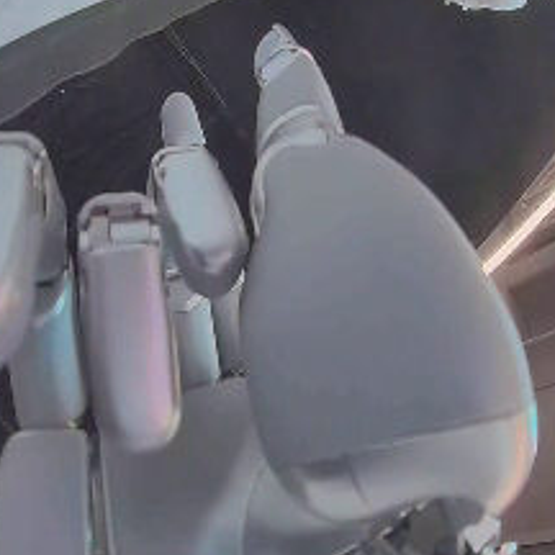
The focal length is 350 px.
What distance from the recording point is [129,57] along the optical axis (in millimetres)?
684

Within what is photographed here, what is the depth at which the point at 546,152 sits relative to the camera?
40.77 inches

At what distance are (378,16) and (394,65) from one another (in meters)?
0.136

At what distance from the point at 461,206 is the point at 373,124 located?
0.427 m

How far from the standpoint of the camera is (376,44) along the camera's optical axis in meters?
0.933

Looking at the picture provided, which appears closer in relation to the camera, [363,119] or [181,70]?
[181,70]

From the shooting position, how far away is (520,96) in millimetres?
958

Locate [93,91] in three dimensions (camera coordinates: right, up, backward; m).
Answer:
(-0.402, 0.303, -0.634)

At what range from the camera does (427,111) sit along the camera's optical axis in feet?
3.334

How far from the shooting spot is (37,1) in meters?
0.153

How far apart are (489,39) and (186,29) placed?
961 millimetres

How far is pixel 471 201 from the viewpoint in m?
1.145

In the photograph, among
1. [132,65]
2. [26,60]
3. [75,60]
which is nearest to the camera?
[26,60]

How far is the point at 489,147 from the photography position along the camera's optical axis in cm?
105.0

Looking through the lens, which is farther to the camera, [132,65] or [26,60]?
[132,65]

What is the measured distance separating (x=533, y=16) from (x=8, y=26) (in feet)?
4.453

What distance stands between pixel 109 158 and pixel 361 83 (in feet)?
2.494

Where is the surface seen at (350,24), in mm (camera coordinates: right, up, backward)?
(226, 599, -899)

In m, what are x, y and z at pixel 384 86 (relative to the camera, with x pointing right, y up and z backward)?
(0.344, 0.475, -0.989)

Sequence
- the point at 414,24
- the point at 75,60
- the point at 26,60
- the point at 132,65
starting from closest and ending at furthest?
the point at 26,60
the point at 75,60
the point at 132,65
the point at 414,24

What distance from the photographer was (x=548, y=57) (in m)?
0.882

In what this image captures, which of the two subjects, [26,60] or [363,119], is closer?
[26,60]

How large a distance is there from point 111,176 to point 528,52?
1.321 meters
